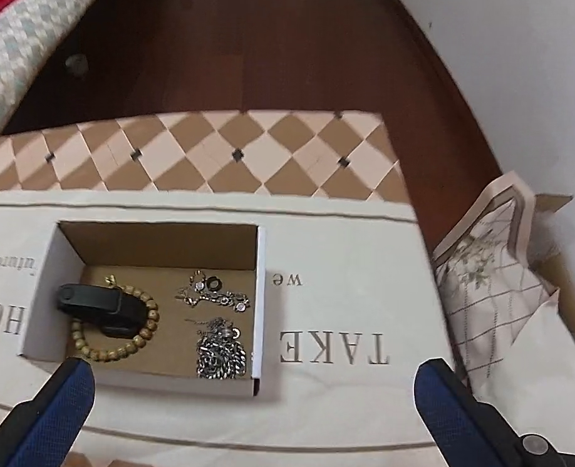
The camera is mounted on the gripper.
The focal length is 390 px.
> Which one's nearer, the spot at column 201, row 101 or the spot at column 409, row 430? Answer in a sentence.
Measured from the camera, the closer of the spot at column 201, row 101 and the spot at column 409, row 430 is the spot at column 409, row 430.
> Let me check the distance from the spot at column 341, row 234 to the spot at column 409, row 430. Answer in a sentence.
A straight line from the spot at column 341, row 234 to the spot at column 409, row 430 would be 19.7 centimetres long.
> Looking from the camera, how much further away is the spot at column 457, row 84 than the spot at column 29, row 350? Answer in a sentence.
With the spot at column 29, row 350 set to zero depth, the spot at column 457, row 84 sits at 96.7 centimetres.
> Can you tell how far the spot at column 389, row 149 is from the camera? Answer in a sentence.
Along the camera's viewing axis, the spot at column 389, row 149 is 45.6 centimetres out.
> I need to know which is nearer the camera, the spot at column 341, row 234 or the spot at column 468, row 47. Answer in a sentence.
Weighing the spot at column 341, row 234 against the spot at column 468, row 47 for camera distance, the nearer is the spot at column 341, row 234.
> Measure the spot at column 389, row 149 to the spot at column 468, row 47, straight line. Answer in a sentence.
The distance from the spot at column 389, row 149 to the spot at column 468, row 47 is 95.5 centimetres.
